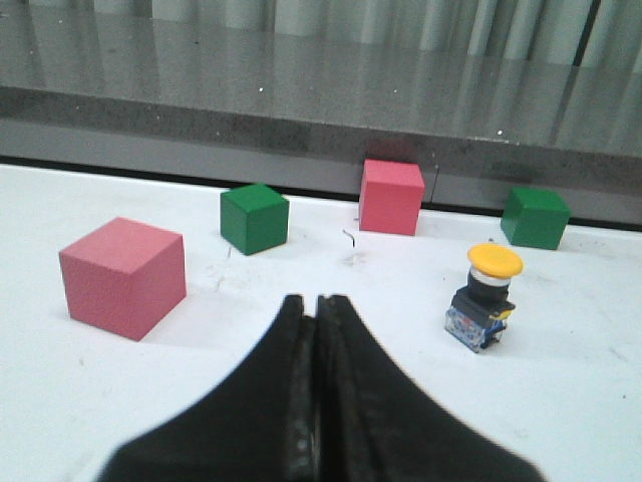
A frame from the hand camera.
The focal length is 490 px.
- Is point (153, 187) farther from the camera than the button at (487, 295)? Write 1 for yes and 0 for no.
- 1
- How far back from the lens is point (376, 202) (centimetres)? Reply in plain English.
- The depth of point (376, 202) is 50.6cm.
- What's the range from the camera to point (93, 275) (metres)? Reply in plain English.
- Point (93, 275) is at a depth of 0.334m.
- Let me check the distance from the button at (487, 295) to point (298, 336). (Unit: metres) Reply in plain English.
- Measured point to point, the button at (487, 295) and point (298, 336) are 0.287m apart.
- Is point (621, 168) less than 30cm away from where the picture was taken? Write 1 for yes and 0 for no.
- 0
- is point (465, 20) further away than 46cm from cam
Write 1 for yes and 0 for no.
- 1
